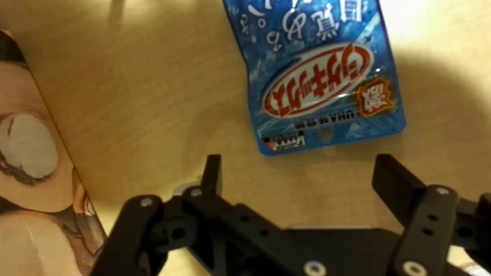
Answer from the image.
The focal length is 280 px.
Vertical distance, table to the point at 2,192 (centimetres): 6
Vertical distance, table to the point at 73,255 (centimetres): 3
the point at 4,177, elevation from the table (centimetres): 5
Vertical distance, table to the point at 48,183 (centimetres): 3
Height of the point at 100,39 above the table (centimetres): 0
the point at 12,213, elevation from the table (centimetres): 6
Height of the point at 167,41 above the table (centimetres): 0
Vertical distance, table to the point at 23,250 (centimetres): 6
